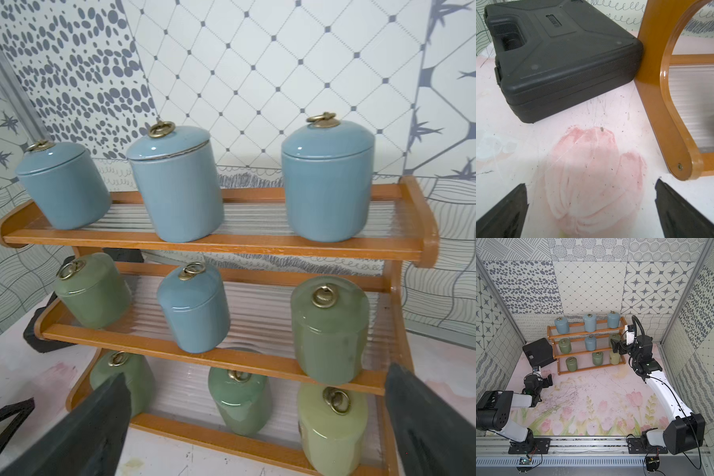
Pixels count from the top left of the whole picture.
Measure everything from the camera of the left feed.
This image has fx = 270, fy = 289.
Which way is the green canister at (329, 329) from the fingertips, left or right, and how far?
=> right 6.3 cm
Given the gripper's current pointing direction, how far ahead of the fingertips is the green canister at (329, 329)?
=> 11.1 cm
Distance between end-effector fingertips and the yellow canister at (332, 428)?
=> 25.1 cm
